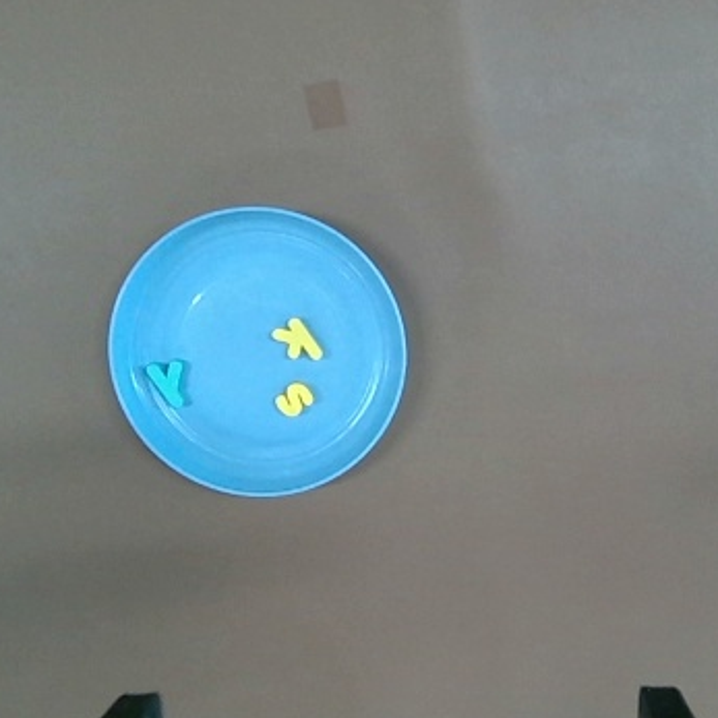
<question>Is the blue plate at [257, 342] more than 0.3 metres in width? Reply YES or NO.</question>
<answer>NO</answer>
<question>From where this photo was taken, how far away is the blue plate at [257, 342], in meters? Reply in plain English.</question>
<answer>It's roughly 0.560 metres from the lens.</answer>
